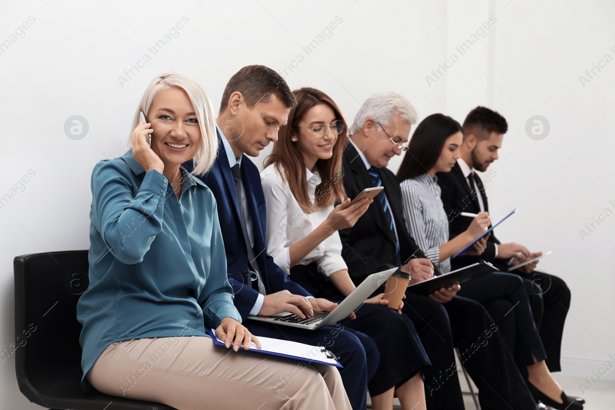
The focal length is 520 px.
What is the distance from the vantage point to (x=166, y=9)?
226cm

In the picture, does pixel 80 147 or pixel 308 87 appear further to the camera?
pixel 308 87

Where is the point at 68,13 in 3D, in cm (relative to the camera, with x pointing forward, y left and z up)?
(185, 85, 68)

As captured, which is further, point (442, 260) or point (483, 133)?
point (483, 133)

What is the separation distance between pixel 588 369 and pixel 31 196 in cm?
437

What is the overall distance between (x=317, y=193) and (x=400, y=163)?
145cm

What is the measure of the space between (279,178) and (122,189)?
3.51 ft

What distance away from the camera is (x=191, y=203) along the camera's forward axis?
1709mm

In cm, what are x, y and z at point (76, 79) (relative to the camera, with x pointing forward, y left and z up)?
(188, 84, 45)

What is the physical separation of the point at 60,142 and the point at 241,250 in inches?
29.8

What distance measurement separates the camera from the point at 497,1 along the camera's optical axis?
4.55 meters

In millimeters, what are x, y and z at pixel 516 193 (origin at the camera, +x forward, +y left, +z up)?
(4520, -1818, 101)

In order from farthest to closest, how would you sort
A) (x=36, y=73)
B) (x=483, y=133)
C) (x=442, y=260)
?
(x=483, y=133) → (x=442, y=260) → (x=36, y=73)

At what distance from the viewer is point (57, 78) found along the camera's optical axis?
1812 mm

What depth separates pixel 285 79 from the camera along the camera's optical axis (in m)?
3.07

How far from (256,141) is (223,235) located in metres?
0.46

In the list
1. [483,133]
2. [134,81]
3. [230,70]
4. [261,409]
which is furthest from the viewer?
[483,133]

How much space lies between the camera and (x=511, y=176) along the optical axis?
4531mm

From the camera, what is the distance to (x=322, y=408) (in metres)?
1.41

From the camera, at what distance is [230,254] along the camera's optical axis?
1994 mm

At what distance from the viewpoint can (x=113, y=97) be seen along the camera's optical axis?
2018 millimetres

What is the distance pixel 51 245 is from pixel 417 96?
3.24 meters
